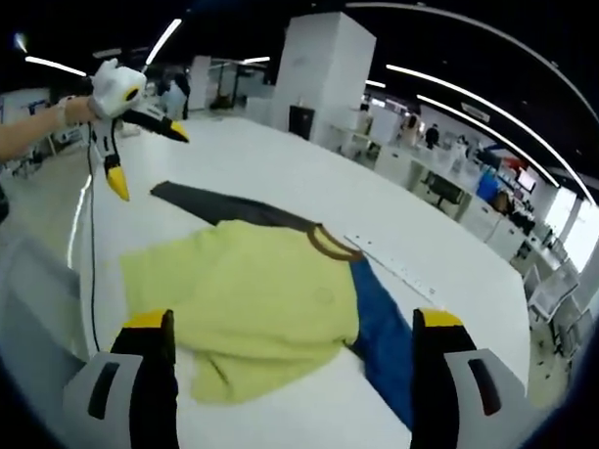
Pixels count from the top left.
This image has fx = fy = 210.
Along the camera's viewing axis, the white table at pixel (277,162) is 32.3 inches out.
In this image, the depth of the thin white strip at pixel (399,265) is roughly 17.5 inches.
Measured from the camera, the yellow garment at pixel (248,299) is 11.8 inches away.
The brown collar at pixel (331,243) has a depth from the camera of 18.1 inches.
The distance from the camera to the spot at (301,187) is 26.5 inches.
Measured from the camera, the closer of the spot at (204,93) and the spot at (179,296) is the spot at (179,296).
